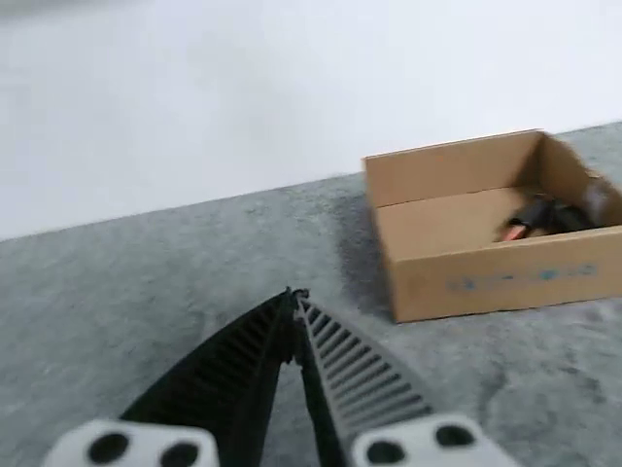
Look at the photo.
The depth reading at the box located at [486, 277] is 26 cm.
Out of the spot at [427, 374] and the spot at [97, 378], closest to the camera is the spot at [427, 374].
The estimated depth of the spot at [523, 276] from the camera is 26 cm.
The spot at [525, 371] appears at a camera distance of 24 cm.
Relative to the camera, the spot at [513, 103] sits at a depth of 45 cm.
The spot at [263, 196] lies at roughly 47 cm from the camera.
